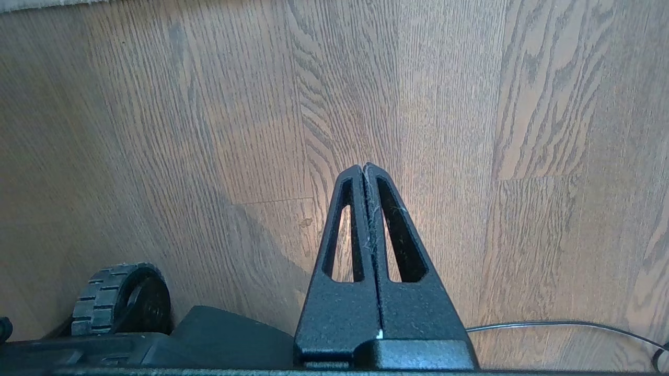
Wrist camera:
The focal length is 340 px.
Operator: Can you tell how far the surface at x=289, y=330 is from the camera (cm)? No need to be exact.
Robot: Approx. 57 centimetres.
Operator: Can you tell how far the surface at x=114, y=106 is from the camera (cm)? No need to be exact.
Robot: Approx. 42 centimetres.
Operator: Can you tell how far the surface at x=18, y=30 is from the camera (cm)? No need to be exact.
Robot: Approx. 39 centimetres.
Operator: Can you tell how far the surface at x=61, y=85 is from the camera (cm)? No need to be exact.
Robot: Approx. 41 centimetres.
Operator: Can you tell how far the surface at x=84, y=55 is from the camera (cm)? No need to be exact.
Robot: Approx. 40 centimetres.
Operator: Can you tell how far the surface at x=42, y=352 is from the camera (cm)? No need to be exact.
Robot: Approx. 34 centimetres.
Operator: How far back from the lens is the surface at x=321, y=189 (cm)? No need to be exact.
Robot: Approx. 47 centimetres.
